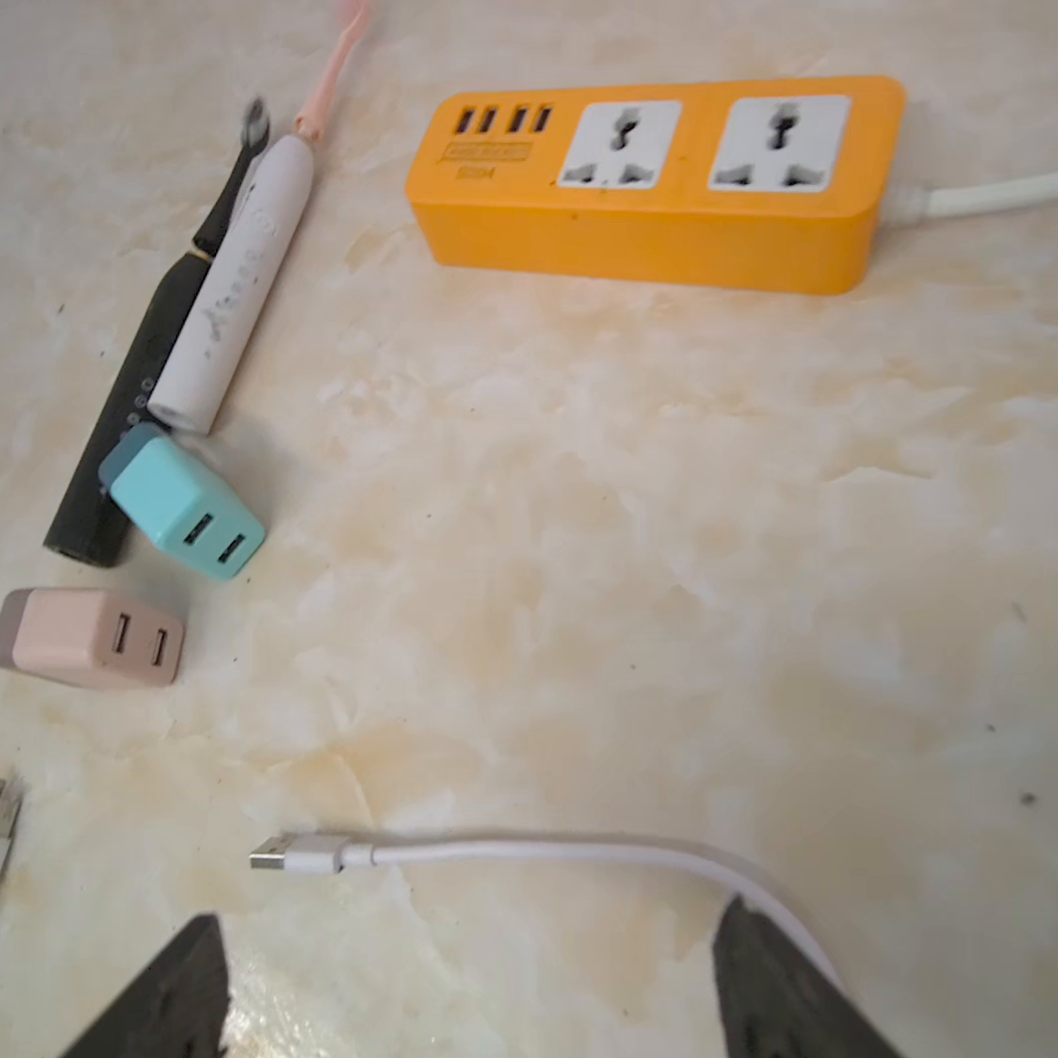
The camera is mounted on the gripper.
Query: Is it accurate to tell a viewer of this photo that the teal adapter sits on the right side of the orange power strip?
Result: no
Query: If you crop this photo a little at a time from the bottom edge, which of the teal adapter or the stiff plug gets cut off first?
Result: the stiff plug
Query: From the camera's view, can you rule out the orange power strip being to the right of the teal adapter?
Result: no
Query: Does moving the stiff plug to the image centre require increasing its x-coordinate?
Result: yes
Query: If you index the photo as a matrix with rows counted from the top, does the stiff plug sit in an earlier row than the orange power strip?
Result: no
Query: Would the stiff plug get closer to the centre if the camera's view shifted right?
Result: no
